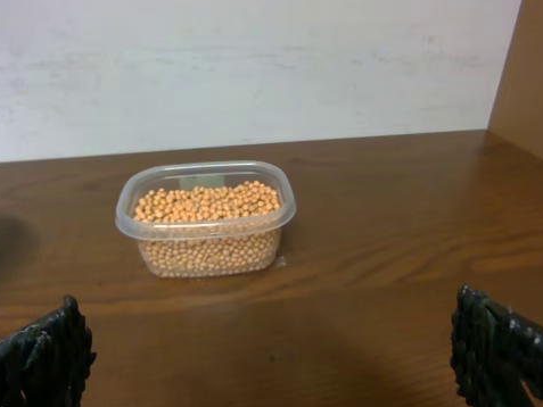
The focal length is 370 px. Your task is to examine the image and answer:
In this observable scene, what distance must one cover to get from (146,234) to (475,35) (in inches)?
23.94

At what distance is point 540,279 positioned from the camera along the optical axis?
356 millimetres

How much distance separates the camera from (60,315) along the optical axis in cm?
8.5

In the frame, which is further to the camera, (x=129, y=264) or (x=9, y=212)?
(x=9, y=212)

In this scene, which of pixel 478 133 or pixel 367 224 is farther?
pixel 478 133

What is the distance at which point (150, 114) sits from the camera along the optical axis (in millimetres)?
561

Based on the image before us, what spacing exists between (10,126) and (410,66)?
626mm

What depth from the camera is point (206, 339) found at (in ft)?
0.956

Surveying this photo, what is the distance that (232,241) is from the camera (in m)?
0.321

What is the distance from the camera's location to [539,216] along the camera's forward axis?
1.477 ft

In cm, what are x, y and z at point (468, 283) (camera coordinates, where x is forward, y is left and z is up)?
(35.0, -18.5, -7.5)

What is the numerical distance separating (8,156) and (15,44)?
0.555ft

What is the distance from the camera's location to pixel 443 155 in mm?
598

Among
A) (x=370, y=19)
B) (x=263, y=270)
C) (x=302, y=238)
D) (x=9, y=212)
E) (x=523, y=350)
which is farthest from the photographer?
(x=370, y=19)

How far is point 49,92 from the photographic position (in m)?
0.516

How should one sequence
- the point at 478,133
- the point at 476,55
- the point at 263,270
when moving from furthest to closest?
1. the point at 478,133
2. the point at 476,55
3. the point at 263,270

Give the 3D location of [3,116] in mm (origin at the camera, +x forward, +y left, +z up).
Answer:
(520, 388, 126)

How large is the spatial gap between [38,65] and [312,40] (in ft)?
1.283

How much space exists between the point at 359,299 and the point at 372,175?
0.248 meters

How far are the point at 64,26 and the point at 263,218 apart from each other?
402mm

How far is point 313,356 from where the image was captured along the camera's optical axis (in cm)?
28.0

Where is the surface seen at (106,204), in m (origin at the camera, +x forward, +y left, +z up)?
(0.460, 0.209, -0.001)

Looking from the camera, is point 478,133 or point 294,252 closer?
point 294,252
